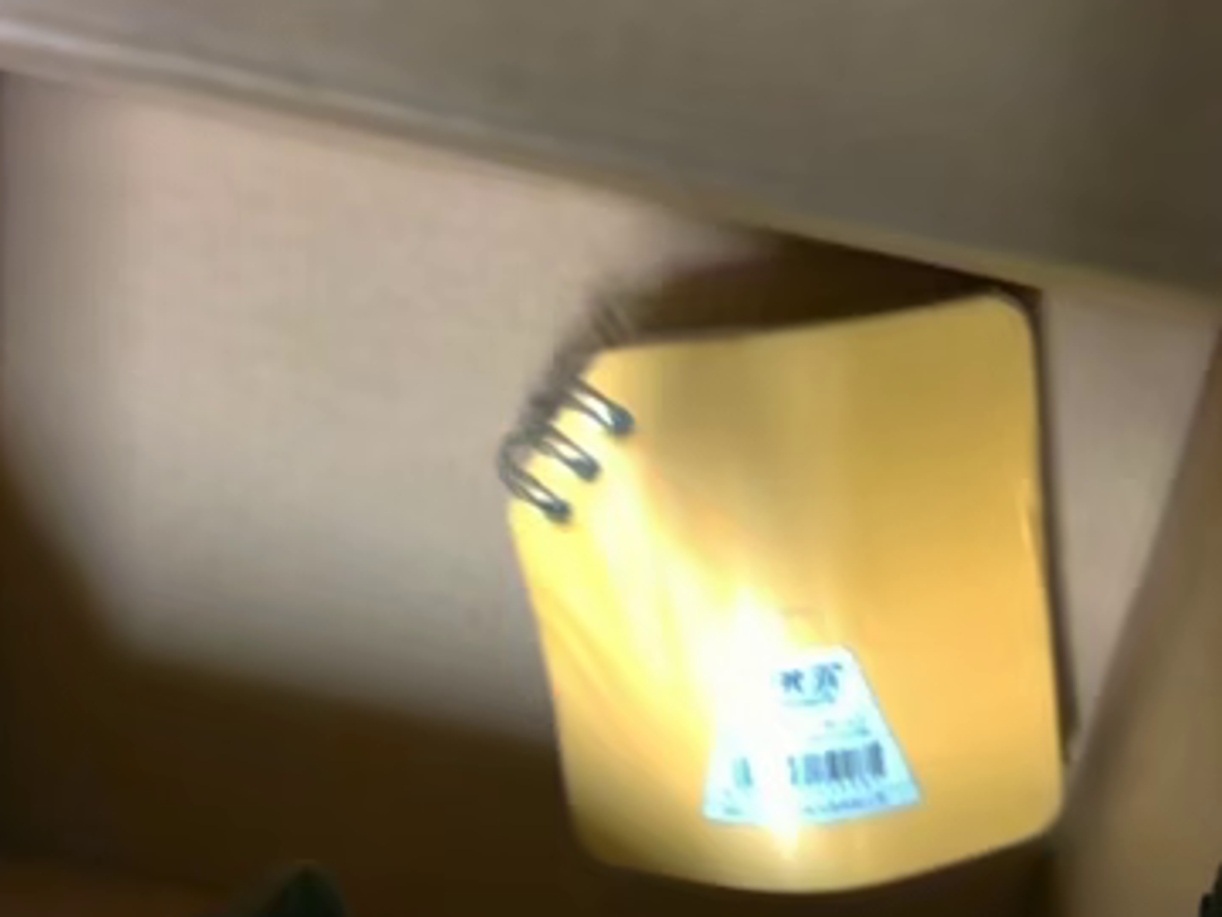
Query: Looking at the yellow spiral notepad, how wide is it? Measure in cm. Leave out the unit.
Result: 7.3
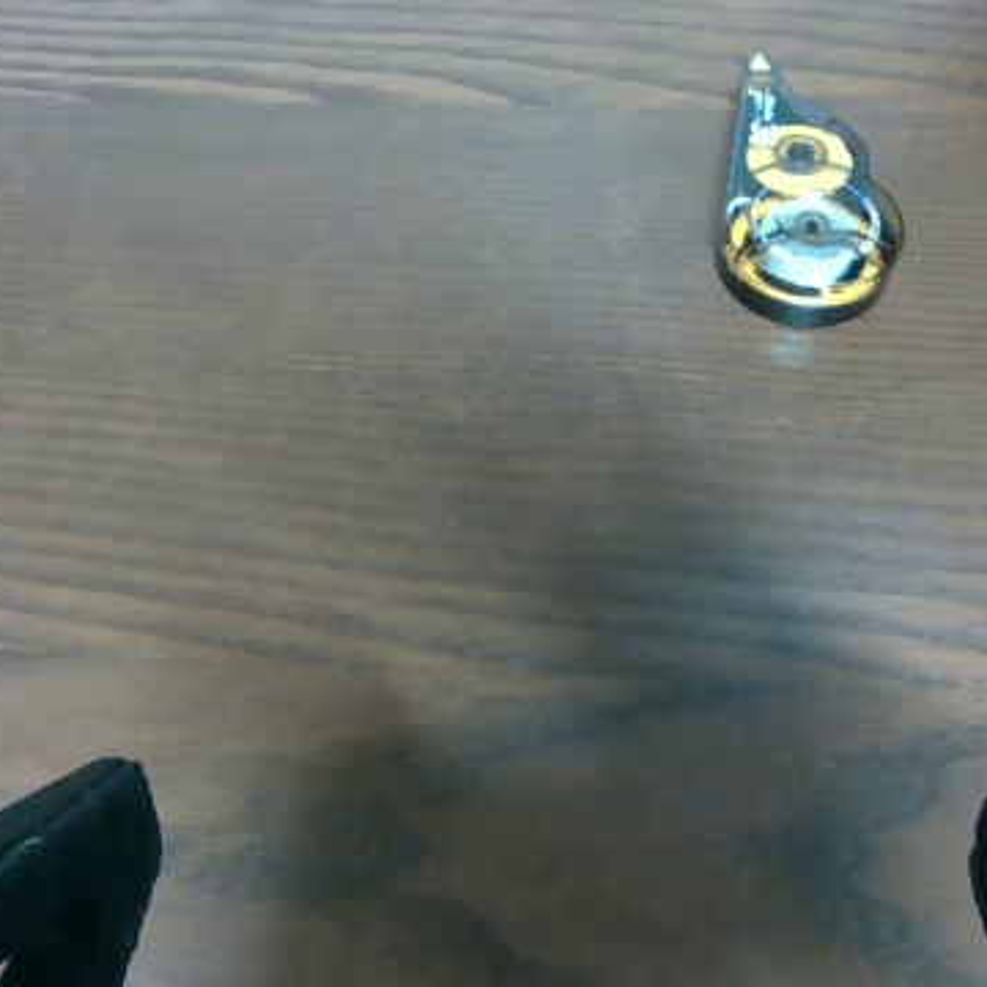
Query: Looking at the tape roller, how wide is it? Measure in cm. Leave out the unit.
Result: 4.5
